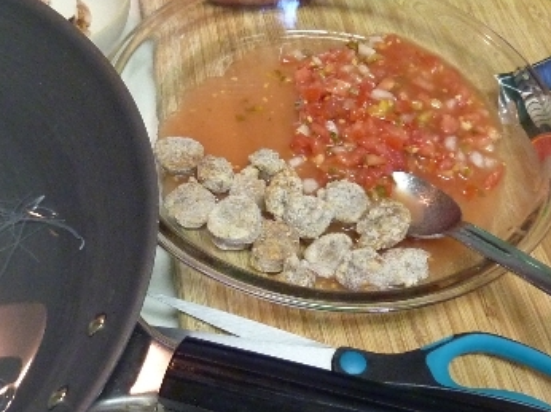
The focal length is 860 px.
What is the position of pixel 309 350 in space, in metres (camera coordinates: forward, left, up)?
(0.50, -0.02, -0.08)

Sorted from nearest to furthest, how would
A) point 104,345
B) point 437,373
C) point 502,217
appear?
1. point 104,345
2. point 437,373
3. point 502,217

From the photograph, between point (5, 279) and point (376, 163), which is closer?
point (5, 279)

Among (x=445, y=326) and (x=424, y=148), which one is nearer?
(x=445, y=326)

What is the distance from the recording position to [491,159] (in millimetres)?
713

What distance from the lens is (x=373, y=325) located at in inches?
22.9

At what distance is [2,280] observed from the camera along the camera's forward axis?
513mm

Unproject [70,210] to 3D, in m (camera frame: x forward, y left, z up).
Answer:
(0.53, 0.13, 0.00)

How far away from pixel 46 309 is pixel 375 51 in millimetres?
408

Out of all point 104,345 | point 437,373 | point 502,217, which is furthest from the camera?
point 502,217

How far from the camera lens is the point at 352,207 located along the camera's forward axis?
0.63 meters

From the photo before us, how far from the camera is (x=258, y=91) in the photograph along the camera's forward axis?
29.0 inches

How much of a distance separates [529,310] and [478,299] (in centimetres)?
3

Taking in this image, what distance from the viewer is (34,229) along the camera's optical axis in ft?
1.74

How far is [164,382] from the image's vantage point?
403mm

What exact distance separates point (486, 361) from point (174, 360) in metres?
0.24

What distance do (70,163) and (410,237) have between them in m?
0.25

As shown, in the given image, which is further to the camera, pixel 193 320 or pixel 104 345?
pixel 193 320

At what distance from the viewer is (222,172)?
64 centimetres

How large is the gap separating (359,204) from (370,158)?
0.07 metres

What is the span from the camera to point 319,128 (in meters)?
0.71

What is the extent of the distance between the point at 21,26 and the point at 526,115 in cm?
41

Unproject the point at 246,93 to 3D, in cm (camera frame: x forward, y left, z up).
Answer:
(73, 3, 10)
